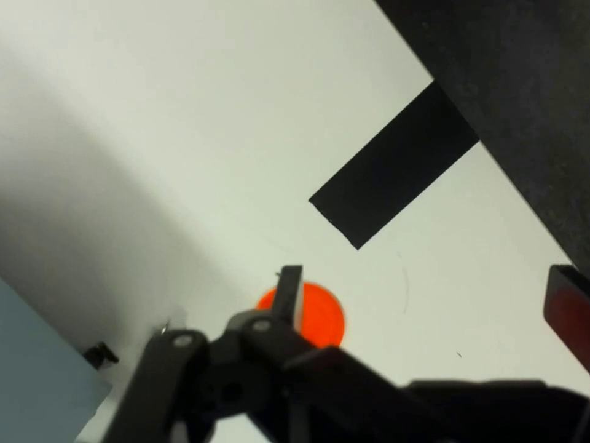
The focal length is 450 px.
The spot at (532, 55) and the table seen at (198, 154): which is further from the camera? the spot at (532, 55)
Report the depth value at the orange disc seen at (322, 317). That's 32.6 cm.
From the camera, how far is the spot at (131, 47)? Roughly 28.6 cm.
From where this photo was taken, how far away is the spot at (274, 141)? Maybe 29.5 cm.
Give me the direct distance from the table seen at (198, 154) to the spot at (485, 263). About 21.1 cm.
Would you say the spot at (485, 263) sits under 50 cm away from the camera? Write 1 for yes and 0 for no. 1
